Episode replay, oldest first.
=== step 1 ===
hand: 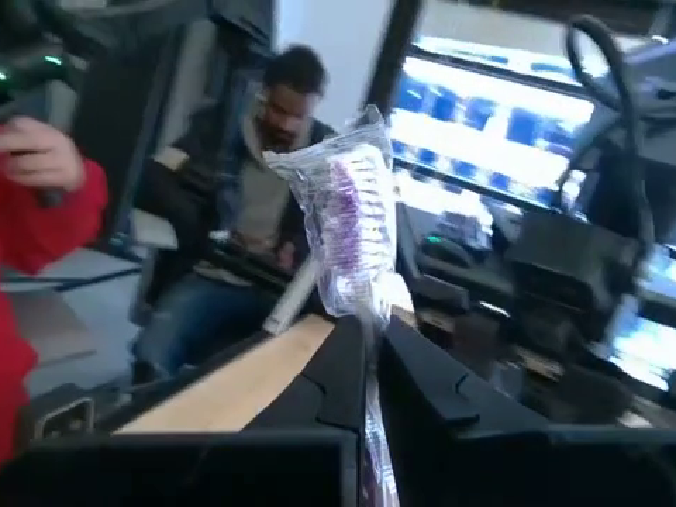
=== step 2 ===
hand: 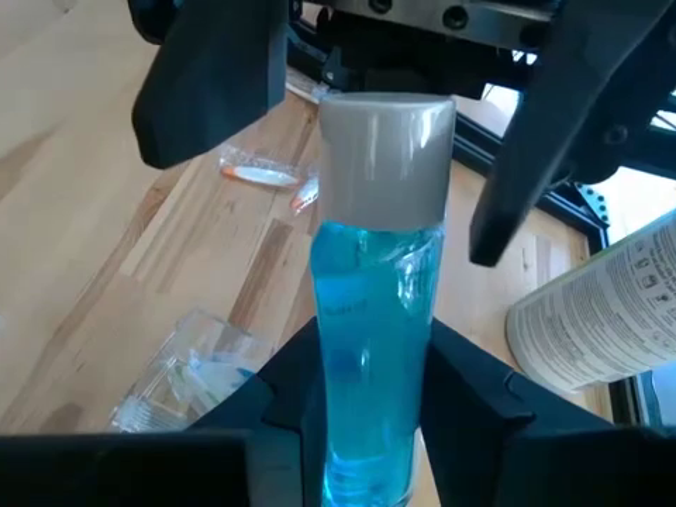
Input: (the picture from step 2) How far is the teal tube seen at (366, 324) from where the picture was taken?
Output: 8.1 cm.
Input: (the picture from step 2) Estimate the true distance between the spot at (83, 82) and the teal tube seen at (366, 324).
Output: 42.6 cm.
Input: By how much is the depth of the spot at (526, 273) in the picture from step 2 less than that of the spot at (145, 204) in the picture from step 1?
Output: 62.4 cm.
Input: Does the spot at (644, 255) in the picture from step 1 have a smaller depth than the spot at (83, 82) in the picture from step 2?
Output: Yes.
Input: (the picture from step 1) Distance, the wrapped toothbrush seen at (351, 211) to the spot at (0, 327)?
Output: 58.5 cm.
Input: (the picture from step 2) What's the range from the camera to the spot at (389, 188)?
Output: 7.3 cm.
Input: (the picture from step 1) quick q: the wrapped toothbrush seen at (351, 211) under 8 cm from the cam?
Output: No.
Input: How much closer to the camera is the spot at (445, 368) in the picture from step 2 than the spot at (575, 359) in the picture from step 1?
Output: 17.0 cm.
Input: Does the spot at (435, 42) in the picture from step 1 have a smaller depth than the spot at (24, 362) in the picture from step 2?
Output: No.
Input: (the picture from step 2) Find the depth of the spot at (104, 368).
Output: 29.5 cm.
